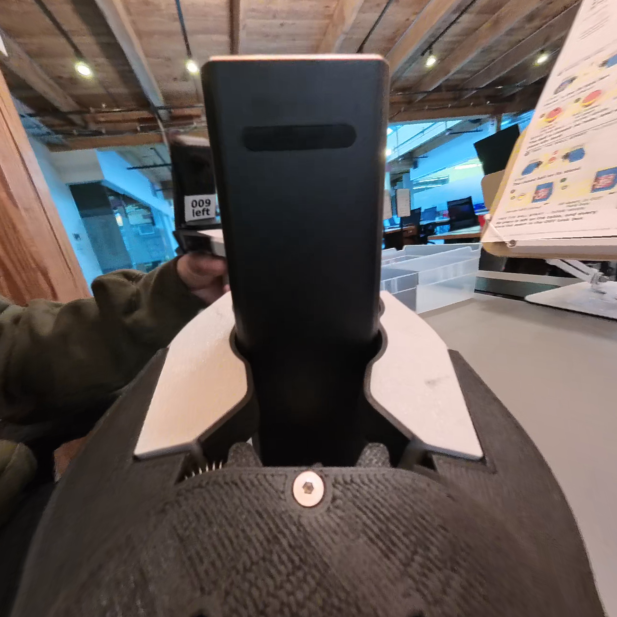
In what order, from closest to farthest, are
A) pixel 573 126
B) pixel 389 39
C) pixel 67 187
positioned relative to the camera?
pixel 573 126, pixel 389 39, pixel 67 187

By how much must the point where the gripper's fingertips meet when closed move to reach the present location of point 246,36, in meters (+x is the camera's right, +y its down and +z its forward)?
(-0.796, -3.493, 3.187)

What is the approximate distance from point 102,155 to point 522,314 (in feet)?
20.62

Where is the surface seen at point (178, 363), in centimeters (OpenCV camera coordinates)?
(-4.1, 1.8, 8.3)

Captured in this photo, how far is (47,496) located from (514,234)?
658mm

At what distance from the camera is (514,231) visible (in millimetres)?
384

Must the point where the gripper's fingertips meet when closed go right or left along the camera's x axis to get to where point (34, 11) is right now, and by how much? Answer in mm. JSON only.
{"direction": "left", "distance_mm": 2721}

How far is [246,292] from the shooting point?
3.21 inches

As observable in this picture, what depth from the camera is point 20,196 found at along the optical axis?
631mm

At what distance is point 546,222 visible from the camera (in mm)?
351

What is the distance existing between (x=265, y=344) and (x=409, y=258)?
0.62 meters

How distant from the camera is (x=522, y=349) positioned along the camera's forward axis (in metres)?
0.30

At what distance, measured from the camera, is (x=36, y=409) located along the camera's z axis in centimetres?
30.6

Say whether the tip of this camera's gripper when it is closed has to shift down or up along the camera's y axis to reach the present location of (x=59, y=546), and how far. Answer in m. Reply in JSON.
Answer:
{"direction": "down", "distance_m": 0.050}

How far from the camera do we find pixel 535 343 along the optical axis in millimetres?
307

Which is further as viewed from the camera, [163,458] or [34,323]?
[34,323]

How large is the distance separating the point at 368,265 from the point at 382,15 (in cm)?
509.9

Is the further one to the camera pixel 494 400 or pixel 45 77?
pixel 45 77

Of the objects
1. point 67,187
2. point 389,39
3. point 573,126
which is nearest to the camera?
point 573,126

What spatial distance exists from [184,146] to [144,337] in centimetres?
21.6

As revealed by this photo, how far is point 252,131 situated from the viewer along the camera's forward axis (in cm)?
6.7

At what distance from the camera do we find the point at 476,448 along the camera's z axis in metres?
0.06

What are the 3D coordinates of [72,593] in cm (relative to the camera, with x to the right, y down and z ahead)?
(-3.5, 4.3, 3.9)

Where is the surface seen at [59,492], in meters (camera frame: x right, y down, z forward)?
(-0.050, 0.037, 0.052)

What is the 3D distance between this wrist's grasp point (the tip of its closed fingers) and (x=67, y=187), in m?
6.22

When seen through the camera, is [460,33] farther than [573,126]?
Yes

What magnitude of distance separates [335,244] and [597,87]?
53.6cm
